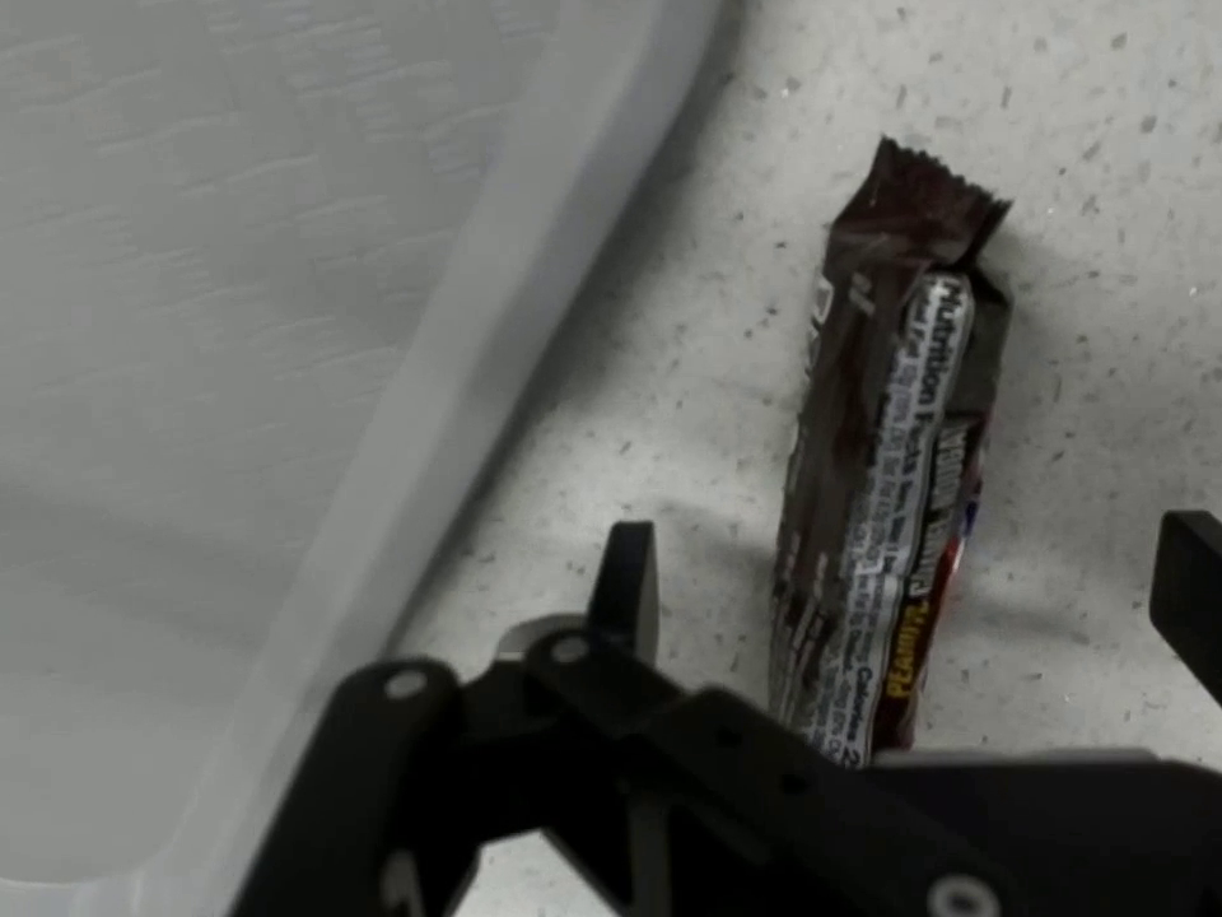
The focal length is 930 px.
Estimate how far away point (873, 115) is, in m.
0.149
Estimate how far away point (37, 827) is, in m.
0.209
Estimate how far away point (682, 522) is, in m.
0.183
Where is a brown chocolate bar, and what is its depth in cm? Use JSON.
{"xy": [912, 313], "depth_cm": 13.5}
